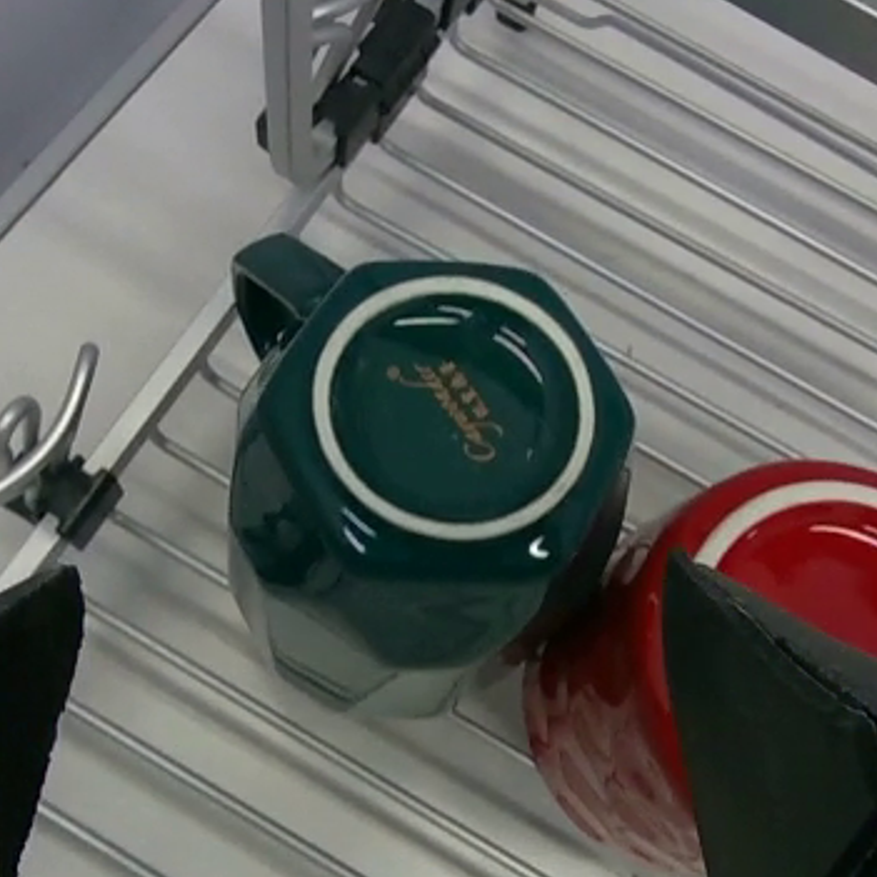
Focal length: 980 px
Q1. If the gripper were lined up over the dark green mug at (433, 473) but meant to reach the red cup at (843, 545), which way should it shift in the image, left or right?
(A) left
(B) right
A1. (B)

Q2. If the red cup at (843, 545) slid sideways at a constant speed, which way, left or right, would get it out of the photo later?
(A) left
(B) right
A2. (A)

